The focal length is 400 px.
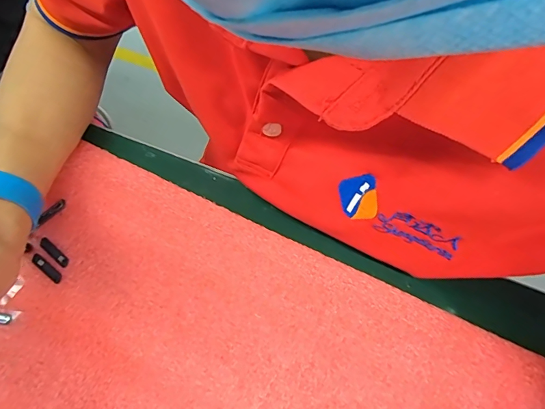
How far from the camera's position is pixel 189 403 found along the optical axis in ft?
0.782

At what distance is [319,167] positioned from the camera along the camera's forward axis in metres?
0.247

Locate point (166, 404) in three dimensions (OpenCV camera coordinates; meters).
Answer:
(-0.063, 0.118, 0.237)

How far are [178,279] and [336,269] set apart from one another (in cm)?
10.5

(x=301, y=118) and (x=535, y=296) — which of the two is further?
(x=535, y=296)

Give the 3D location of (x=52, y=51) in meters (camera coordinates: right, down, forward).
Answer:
(-0.160, -0.111, 0.278)

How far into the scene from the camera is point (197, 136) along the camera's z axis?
79.5cm

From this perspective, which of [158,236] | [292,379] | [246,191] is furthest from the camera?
[246,191]

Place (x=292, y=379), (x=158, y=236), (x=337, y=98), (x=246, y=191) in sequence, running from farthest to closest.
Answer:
1. (x=246, y=191)
2. (x=158, y=236)
3. (x=292, y=379)
4. (x=337, y=98)

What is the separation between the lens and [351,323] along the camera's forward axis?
26.2 cm

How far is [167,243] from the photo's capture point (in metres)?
0.275

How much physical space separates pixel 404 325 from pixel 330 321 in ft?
0.151

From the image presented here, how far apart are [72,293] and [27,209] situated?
2.60 inches

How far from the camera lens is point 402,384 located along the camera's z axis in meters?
0.251

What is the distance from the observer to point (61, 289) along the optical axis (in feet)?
0.847

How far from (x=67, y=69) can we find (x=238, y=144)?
0.143m

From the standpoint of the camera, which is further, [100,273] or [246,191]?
[246,191]

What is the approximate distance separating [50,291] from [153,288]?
68mm

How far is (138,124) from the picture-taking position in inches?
28.96

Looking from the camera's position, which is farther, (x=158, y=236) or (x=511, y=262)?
(x=158, y=236)

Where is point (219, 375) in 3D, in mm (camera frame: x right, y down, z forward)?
(-32, 104, 246)

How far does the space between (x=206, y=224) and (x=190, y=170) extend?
0.166ft

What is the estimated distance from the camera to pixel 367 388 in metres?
0.249
